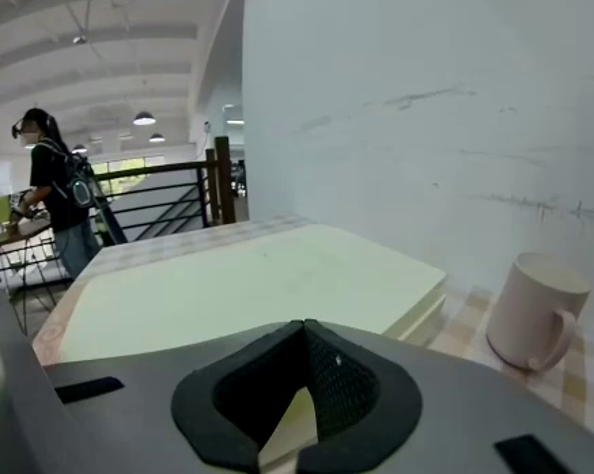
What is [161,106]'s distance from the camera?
4130mm

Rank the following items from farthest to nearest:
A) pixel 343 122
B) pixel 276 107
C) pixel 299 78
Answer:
pixel 276 107 > pixel 299 78 > pixel 343 122

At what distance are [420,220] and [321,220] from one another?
11.74 inches

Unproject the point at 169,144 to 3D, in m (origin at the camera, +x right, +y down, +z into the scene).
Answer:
(-3.442, -2.424, 4.680)

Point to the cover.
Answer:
(254, 284)

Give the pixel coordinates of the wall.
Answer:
[484,135]

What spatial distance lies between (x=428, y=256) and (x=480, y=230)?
0.320ft

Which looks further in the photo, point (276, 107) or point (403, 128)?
point (276, 107)

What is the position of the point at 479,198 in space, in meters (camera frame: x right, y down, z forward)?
(0.253, -0.049, 0.225)

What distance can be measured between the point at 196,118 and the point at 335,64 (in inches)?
188.97

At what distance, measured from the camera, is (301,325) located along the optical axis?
10.6 cm

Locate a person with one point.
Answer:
(56, 204)

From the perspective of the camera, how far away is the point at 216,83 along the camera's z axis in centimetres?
234.7

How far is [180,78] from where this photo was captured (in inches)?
151.84

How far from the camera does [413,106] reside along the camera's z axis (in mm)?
274

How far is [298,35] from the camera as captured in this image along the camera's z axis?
474 millimetres

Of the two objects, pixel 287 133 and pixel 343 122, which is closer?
pixel 343 122

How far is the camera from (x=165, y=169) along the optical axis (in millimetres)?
1815

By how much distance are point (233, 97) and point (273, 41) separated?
13.220 feet

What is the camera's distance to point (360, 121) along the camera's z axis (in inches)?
14.93
